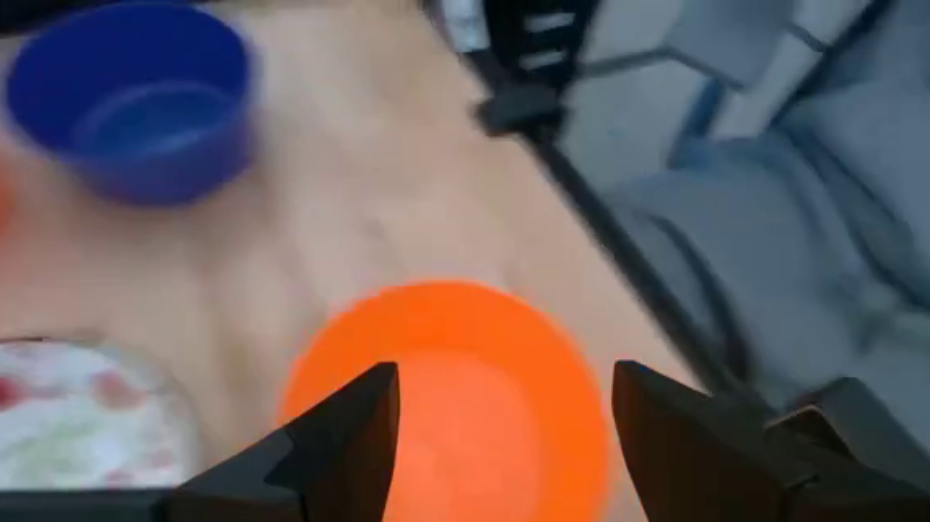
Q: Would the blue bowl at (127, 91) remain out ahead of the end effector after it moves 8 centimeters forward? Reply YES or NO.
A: YES.
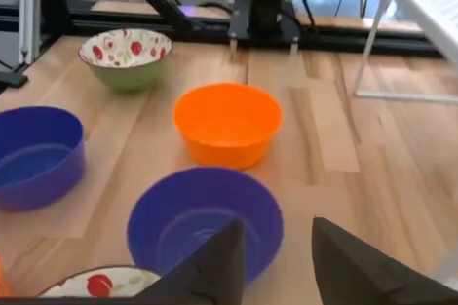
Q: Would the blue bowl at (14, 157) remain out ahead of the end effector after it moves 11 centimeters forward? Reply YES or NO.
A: YES.
